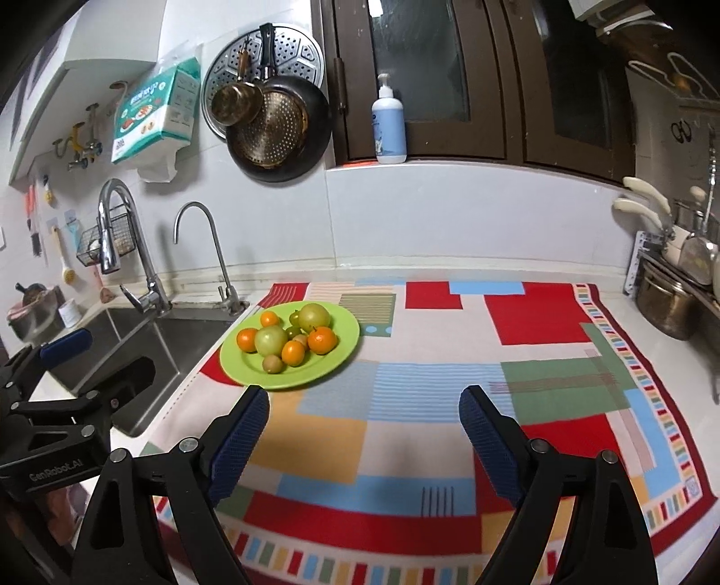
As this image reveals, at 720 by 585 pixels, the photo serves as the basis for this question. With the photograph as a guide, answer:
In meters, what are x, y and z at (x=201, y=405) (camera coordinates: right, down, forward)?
(-0.218, 0.128, 0.312)

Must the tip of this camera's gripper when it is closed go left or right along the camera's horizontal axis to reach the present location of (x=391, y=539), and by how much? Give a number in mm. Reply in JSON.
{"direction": "right", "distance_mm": 22}

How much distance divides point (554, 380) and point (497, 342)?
0.360 ft

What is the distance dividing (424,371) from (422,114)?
0.50 meters

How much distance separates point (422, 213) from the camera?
1.655 feet

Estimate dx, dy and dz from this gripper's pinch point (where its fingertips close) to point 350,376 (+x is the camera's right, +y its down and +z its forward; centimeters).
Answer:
(-1.9, 5.1, 22.6)

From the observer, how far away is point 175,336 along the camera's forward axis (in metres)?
0.52

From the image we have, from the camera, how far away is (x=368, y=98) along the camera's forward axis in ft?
1.49

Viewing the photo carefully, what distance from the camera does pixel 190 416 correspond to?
29.1cm

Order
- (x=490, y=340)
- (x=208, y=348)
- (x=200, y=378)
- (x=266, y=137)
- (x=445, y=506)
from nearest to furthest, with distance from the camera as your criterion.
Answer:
(x=445, y=506), (x=200, y=378), (x=490, y=340), (x=266, y=137), (x=208, y=348)

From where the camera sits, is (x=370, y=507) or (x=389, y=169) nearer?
(x=370, y=507)

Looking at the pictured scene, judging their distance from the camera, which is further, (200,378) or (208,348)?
(208,348)

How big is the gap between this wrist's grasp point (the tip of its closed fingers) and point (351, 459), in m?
0.16

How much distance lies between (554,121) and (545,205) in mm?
213

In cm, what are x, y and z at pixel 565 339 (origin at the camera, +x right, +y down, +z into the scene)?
(32.8, 4.9, 36.4)

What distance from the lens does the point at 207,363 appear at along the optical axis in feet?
1.23

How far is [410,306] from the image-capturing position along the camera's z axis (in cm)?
49.8

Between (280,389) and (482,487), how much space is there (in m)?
0.27

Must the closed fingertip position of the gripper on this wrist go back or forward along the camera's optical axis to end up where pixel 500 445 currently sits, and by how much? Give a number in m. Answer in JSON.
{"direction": "back", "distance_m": 0.055}

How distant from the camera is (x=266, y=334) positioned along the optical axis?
0.37m

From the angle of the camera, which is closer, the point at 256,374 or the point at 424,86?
the point at 256,374

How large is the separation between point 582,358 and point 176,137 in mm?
844

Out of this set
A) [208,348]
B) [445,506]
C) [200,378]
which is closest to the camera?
[445,506]

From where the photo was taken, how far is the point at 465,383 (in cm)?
32.4

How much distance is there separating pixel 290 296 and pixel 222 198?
288mm

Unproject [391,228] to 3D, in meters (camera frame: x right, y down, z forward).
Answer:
(0.054, -0.160, 0.530)

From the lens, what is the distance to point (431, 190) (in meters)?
0.48
